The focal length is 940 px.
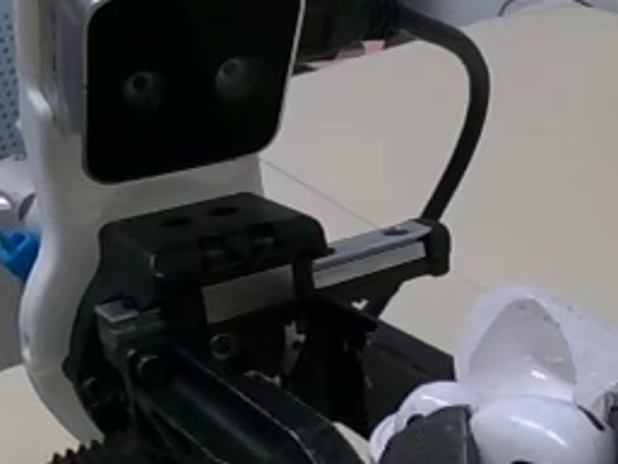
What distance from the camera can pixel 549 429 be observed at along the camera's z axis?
90mm

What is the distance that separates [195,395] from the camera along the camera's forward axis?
16.2 cm

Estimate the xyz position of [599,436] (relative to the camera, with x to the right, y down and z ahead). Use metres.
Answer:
(0.029, 0.020, 0.090)

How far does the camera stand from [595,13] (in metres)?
0.842

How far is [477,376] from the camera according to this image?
125mm

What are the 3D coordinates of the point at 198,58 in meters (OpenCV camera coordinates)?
(-0.019, -0.031, 0.182)

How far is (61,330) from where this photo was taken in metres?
0.210

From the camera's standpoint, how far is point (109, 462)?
7.69 inches

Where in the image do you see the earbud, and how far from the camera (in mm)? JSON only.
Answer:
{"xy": [539, 460], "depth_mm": 89}

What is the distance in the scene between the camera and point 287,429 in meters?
0.141

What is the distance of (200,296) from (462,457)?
0.108m

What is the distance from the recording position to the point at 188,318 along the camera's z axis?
0.181 meters

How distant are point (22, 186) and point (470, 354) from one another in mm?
159
